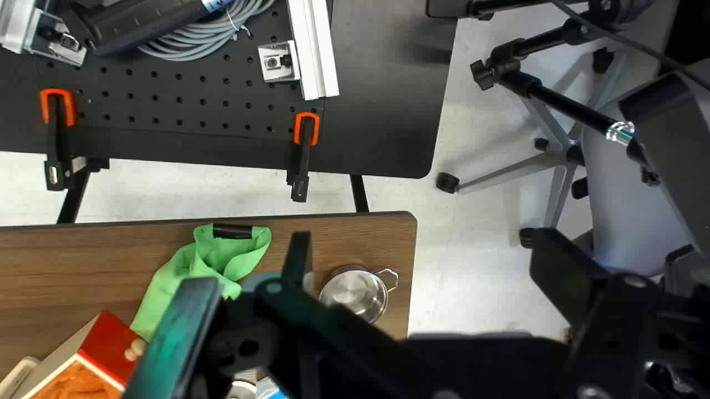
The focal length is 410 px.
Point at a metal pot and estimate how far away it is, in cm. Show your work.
Position in the image: (355, 293)
Edges: (330, 275), (387, 299)
Size in pixels = √((387 − 330)² + (299 − 275)²) = 62 px
Actual size ≈ 8.9 cm
Distance = focal length × actual size / size in pixels = 410 × 8.9 / 62 = 58.9 cm
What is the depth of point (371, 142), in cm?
53.4
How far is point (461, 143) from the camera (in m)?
1.29
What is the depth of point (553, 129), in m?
1.19
